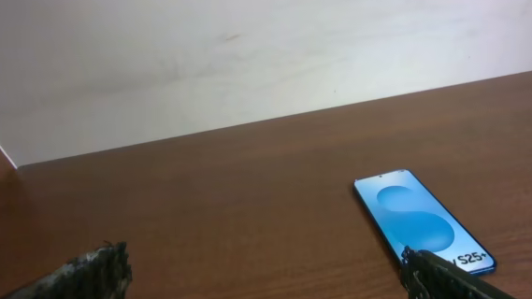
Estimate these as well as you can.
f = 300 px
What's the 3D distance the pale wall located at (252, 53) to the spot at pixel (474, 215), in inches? 17.1 inches
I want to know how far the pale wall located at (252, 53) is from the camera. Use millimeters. 570 millimeters
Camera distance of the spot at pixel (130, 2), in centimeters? 52.8 centimeters
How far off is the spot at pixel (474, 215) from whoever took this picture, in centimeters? 30.8 centimeters
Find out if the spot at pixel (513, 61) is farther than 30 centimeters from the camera Yes
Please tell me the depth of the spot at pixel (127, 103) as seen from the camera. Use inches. 24.0 inches
